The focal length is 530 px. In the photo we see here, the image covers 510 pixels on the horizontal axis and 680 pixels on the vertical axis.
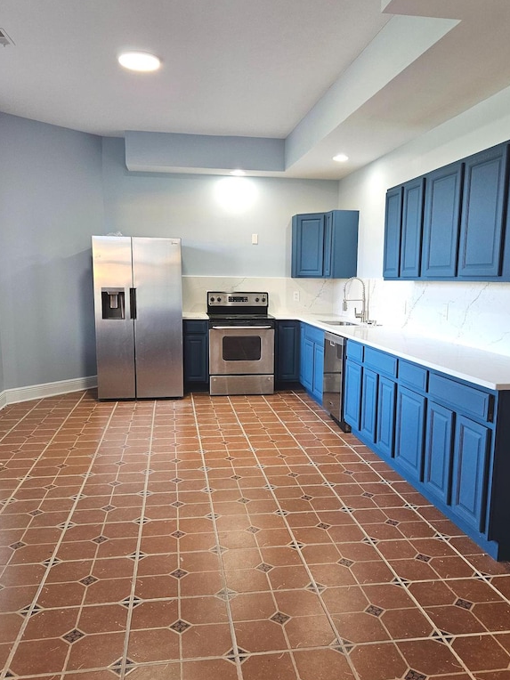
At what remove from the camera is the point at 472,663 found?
5.68 feet

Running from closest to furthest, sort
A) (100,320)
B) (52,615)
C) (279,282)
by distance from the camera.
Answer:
(52,615), (100,320), (279,282)

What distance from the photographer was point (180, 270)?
5.37 meters

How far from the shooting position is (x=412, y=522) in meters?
2.76

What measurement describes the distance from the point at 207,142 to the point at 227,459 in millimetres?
3498

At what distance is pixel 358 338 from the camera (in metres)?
3.93

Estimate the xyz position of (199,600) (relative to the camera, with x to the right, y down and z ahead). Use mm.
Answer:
(-220, 1040, 2088)

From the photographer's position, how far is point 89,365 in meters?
5.98

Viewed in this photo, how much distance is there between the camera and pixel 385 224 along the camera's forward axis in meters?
4.41

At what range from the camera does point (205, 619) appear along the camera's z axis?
1.96 metres

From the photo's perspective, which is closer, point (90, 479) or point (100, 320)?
point (90, 479)

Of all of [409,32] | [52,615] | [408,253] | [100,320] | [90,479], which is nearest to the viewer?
[52,615]

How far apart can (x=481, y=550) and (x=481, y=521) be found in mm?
196

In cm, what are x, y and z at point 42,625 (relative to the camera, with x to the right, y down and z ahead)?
(-79, 105, 194)

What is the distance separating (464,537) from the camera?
8.57 ft

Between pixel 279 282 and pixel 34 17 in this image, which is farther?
pixel 279 282

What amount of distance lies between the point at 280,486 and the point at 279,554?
80 centimetres

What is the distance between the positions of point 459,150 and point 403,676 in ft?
10.4

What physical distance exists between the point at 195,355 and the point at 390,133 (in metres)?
2.94

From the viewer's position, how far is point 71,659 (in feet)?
5.75

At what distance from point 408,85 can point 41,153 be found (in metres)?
3.81

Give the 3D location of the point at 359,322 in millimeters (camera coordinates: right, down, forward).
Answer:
(1055, -174, 5340)
